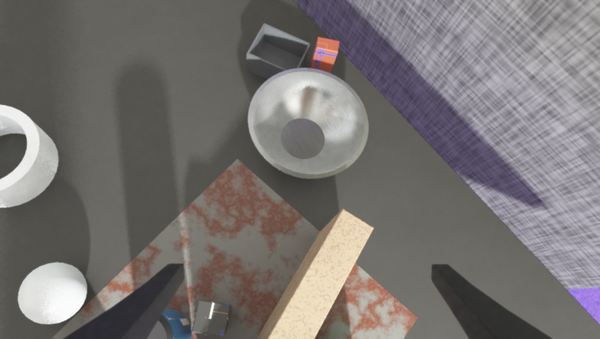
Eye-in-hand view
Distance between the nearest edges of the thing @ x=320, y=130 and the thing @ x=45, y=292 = 21 cm
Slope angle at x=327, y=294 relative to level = 0 degrees
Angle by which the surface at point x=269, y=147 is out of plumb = 38 degrees
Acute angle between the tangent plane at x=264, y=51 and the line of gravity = 90 degrees
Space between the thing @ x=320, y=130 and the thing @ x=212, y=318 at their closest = 14 cm
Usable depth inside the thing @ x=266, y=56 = 3 cm
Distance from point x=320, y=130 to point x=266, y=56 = 13 cm
